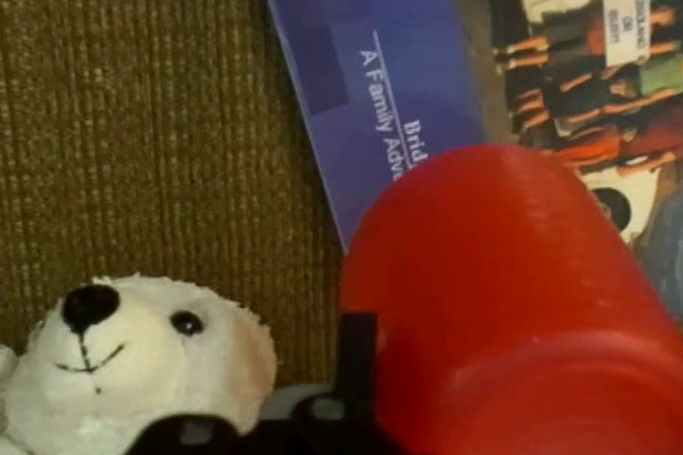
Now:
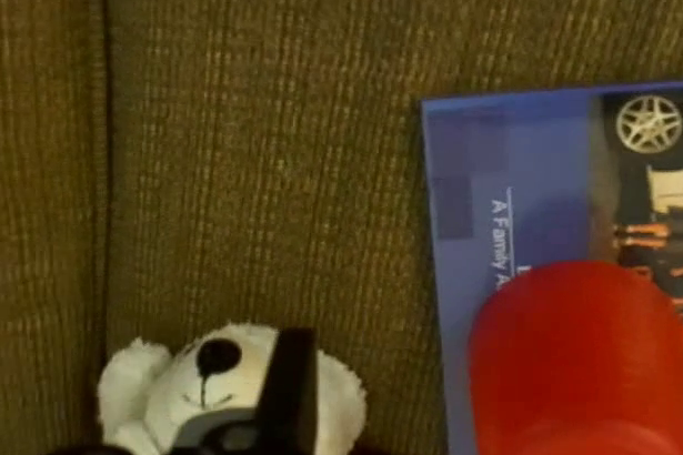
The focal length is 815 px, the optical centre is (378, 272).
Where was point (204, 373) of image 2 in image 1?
[79, 327]
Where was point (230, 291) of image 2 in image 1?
[72, 255]
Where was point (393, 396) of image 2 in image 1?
[300, 324]
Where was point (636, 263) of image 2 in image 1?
[525, 87]
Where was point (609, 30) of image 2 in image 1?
out of view
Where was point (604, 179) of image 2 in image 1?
out of view
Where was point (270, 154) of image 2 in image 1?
[83, 65]
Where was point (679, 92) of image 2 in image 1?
out of view
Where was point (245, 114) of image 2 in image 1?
[39, 21]
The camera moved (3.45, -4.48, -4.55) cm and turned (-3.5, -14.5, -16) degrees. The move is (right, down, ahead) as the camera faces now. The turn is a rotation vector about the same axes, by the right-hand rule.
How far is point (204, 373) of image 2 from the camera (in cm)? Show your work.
Match in image 1: (79, 327)
Lens distortion: small
With the camera's turn undone = (79, 327) rotated by (3.5, 14.5, 16) degrees = (298, 224)
Parallax in y = 224 − 373 = -149 px
Pixels from centre = 224 − 272 = -48 px
Depth = (focal length × move down − pixels from centre × move ahead) ÷ parallax = (815 × (-4.48) − (-48) × (-4.55)) ÷ (-149) = (-3651.2 − 218.4) ÷ (-149) = -3869.6 ÷ (-149) = 26.0 cm
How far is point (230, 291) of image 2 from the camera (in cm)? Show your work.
Match in image 1: (72, 255)
Lens distortion: small
With the camera's turn undone = (72, 255) rotated by (3.5, 14.5, 16) degrees = (310, 156)
Parallax in y = 156 − 291 = -135 px
Pixels from centre = 156 − 272 = -116 px
Depth = (focal length × move down − pixels from centre × move ahead) ÷ parallax = (815 × (-4.48) − (-116) × (-4.55)) ÷ (-135) = (-3651.2 − 527.8) ÷ (-135) = -4179 ÷ (-135) = 31.0 cm
